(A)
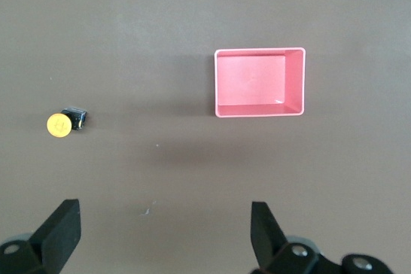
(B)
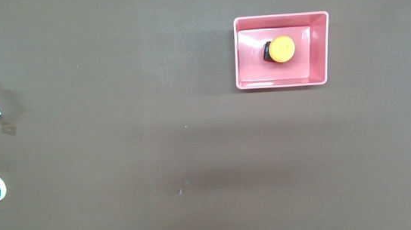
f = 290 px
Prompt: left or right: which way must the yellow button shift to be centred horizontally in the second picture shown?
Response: left

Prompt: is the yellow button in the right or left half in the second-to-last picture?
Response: left

